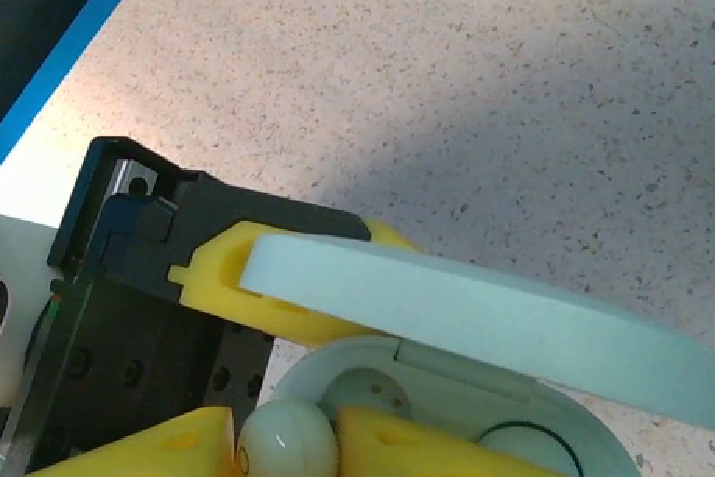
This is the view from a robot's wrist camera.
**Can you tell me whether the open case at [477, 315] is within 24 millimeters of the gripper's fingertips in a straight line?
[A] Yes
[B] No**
[B] No

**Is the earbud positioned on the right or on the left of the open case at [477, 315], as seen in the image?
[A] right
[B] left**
[B] left

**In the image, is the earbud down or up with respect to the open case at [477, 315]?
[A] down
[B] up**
[A] down

